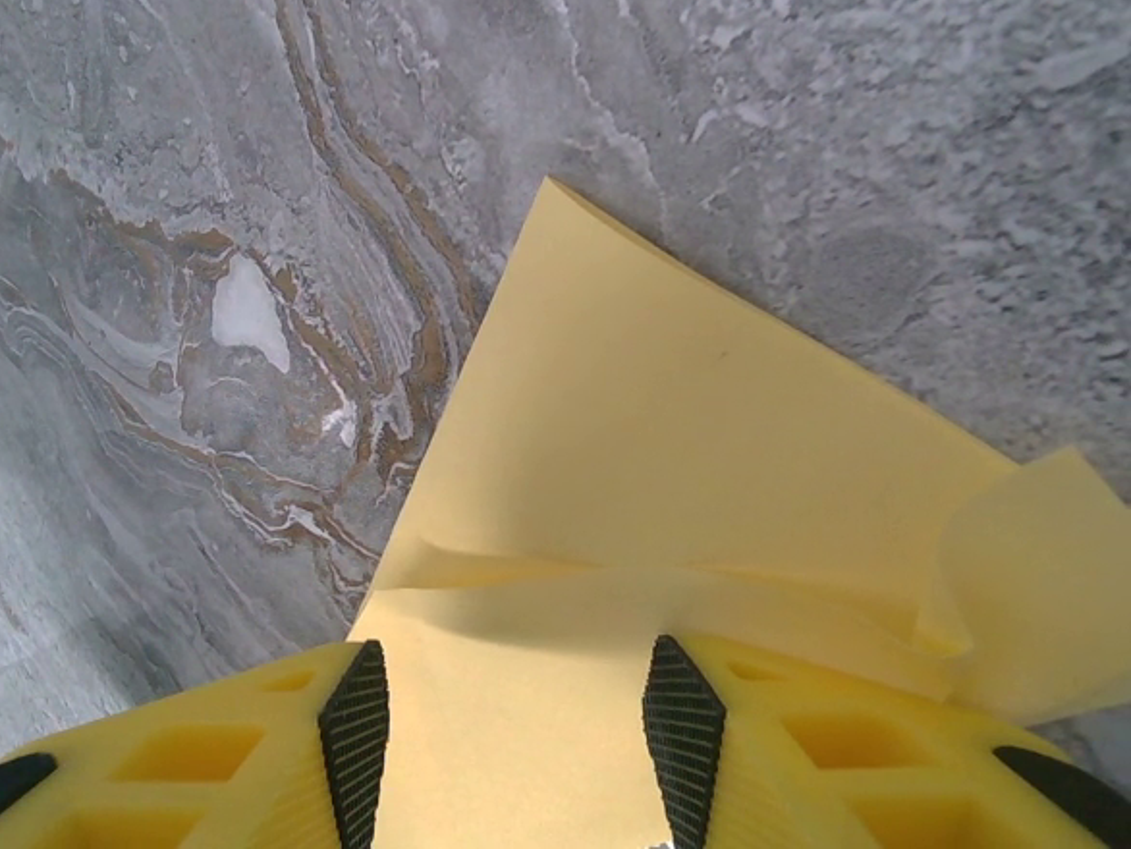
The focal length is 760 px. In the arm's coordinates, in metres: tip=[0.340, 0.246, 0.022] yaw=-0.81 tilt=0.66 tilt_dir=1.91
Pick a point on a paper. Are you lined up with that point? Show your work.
Paper: pixel (653, 462)
Where the gripper would land if lowered straight down: (560, 643)
Error right in the image ≈ 0.012 m
Error up in the image ≈ 0.027 m
Image right, in the arm's axes = (cos(yaw), sin(yaw)) = (cos(-0.81), sin(-0.81)) = (0.689, -0.724)
Image up, in the arm's axes = (-sin(yaw), cos(yaw)) = (0.724, 0.689)
Move = error right * image right + error up * image up = 0.012 * (0.689, -0.724) + 0.027 * (0.724, 0.689) = (0.028, 0.010) m
Goal = tip + move = (0.340, 0.246) + (0.028, 0.010) = (0.368, 0.256) m
Distance to move = sqrt(0.028^2 + 0.010^2) = 0.030 m
Lined up (within 0.02 m)? 0.030 >= 0.02, so no
